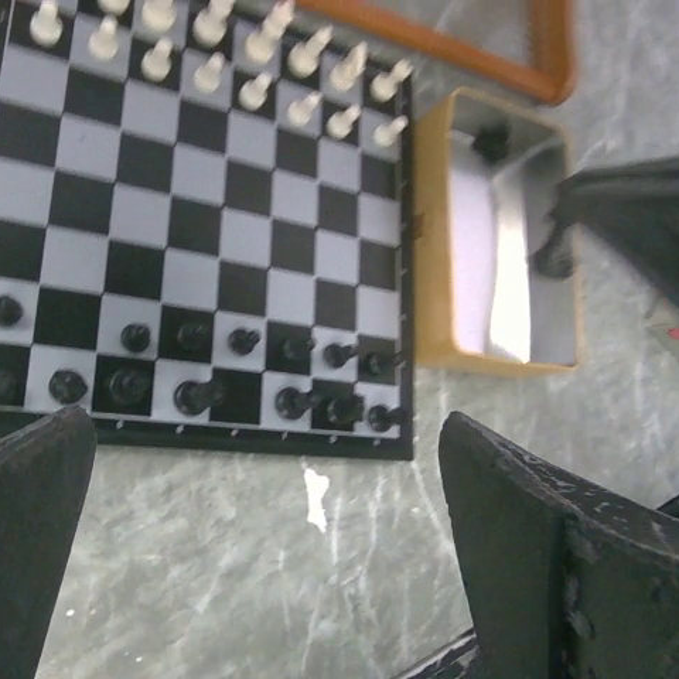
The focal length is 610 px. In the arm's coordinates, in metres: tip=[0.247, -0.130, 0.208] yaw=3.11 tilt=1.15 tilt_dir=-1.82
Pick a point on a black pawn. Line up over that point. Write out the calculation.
Black pawn: pixel (4, 310)
Where the gripper would land: (115, 445)
Error right in the picture ≈ -0.059 m
Error up in the picture ≈ 0.063 m
Picture right, in the arm's axes = (cos(yaw), sin(yaw)) = (cos(3.11), sin(3.11)) = (-1.000, 0.032)
Picture up, in the arm's axes = (-sin(yaw), cos(yaw)) = (-0.032, -1.000)
Move = error right × picture right + error up × picture up = -0.059 × (-1.000, 0.032) + 0.063 × (-0.032, -1.000) = (0.057, -0.065) m
Target = tip + move = (0.247, -0.130) + (0.057, -0.065) = (0.304, -0.195) m
Distance to move = √(0.057² + (-0.065)²) = 0.086 m
Lined up to begin with (within 0.02 m)? 0.086 ≥ 0.02, so no
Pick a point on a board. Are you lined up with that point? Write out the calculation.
Board: pixel (159, 211)
Where the gripper would land: (115, 445)
Error right in the picture ≈ 0.014 m
Error up in the picture ≈ 0.132 m
Picture right, in the arm's axes = (cos(yaw), sin(yaw)) = (cos(3.11), sin(3.11)) = (-1.000, 0.032)
Picture up, in the arm's axes = (-sin(yaw), cos(yaw)) = (-0.032, -1.000)
Move = error right × picture right + error up × picture up = 0.014 × (-1.000, 0.032) + 0.132 × (-0.032, -1.000) = (-0.018, -0.132) m
Target = tip + move = (0.247, -0.130) + (-0.018, -0.132) = (0.229, -0.262) m
Distance to move = √((-0.018)² + (-0.132)²) = 0.133 m
Lined up (within 0.02 m)? 0.133 ≥ 0.02, so no
